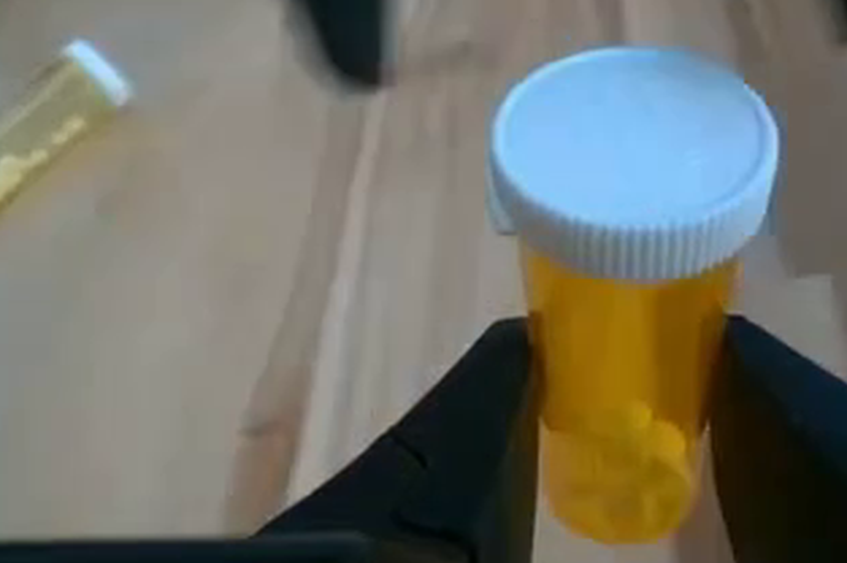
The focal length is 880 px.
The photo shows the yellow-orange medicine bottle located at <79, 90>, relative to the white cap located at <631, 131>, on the left.
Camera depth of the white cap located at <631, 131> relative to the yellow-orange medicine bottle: closer.
